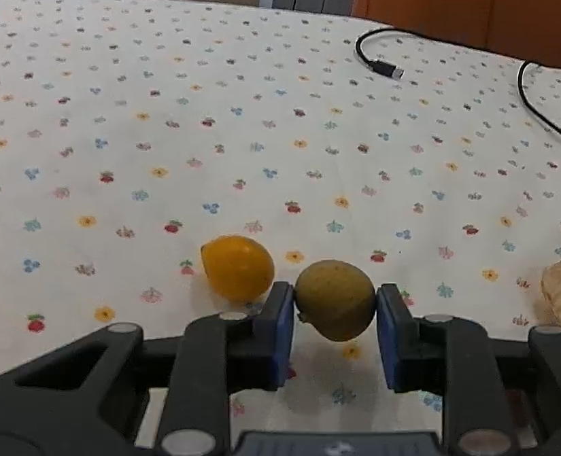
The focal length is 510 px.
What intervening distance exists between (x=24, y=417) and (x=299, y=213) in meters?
0.170

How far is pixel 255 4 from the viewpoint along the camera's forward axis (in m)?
1.455

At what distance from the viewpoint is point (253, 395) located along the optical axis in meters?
0.154

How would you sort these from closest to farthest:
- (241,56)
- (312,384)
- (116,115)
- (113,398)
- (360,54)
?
(113,398)
(312,384)
(116,115)
(241,56)
(360,54)

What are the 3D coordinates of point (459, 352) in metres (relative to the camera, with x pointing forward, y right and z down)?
(0.089, 0.033, 0.024)

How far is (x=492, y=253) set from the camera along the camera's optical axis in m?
0.221

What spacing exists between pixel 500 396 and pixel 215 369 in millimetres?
47

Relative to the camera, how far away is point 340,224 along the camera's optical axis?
22.3 centimetres

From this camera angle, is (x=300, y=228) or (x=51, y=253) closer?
(x=51, y=253)

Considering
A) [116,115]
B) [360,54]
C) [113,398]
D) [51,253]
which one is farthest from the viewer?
[360,54]

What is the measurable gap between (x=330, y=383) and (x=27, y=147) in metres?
0.180

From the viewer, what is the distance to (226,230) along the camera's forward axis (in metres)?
0.210

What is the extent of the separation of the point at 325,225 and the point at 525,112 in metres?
0.240

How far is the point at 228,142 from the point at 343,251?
89mm

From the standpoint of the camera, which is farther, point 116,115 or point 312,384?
point 116,115

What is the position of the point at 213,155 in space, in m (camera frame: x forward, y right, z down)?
(0.248, -0.034, -0.035)

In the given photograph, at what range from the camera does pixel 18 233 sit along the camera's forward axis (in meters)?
0.185

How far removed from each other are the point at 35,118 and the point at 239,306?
0.159 metres

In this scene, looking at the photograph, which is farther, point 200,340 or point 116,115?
point 116,115

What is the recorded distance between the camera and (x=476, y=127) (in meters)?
0.323

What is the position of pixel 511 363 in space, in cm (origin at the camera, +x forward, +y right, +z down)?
(9.2, 4.5, 2.8)

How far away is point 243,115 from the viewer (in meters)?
0.280

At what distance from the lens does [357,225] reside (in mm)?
224
